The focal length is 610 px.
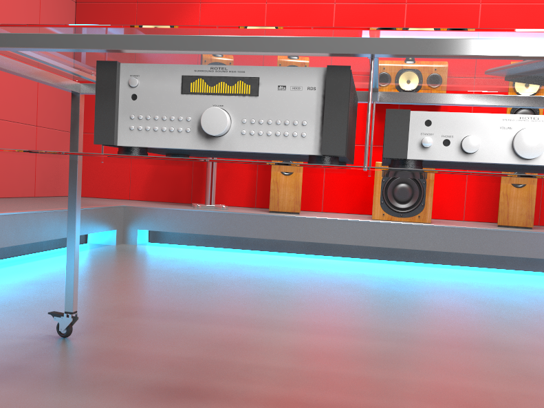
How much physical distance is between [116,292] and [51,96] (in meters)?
2.66

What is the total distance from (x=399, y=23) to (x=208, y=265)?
2331 millimetres

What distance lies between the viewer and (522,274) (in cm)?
349

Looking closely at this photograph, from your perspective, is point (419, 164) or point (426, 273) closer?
point (419, 164)

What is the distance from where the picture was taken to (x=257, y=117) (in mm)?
1014

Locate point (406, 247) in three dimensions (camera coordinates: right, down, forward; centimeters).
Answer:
(79, 26, 361)

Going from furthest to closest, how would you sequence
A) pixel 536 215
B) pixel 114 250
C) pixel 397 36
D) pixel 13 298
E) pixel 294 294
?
pixel 536 215
pixel 114 250
pixel 294 294
pixel 13 298
pixel 397 36

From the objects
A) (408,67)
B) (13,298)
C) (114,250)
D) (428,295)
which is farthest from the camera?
(114,250)

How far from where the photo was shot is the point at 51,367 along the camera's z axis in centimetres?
137

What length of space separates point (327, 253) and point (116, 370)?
261 cm

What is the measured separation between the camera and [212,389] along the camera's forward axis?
4.23 ft

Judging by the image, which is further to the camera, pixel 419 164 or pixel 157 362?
pixel 157 362

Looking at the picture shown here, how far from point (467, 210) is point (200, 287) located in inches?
97.6

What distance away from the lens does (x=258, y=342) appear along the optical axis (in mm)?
1686

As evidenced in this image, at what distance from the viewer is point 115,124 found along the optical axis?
1048 millimetres

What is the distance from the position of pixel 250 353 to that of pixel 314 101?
2.66 feet

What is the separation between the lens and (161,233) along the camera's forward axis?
13.4 feet

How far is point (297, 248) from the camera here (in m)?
3.92

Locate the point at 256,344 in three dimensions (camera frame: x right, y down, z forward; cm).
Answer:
(-4, 39, 167)

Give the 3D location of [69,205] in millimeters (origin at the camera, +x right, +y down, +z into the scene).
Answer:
(-530, 4, 1595)

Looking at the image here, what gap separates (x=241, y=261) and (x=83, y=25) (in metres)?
2.47

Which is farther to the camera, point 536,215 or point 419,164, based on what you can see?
point 536,215

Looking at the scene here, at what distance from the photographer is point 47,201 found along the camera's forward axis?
3797 millimetres
